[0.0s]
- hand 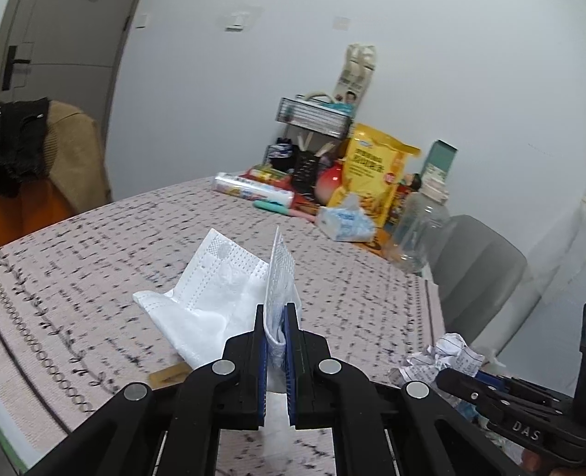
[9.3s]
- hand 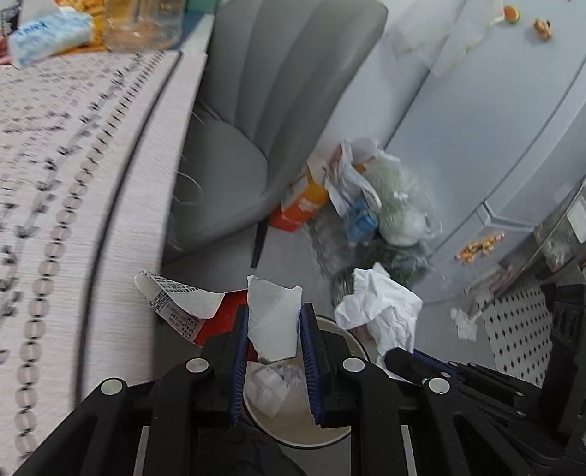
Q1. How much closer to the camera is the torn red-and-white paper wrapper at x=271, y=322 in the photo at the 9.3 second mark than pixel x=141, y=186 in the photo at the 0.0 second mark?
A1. 55.2 inches

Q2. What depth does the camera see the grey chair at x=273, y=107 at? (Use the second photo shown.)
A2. 25.1 inches

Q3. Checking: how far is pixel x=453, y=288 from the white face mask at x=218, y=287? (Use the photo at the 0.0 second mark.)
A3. 38.0 inches

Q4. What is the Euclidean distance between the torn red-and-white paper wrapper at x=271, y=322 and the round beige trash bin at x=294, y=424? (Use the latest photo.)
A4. 22.8 inches

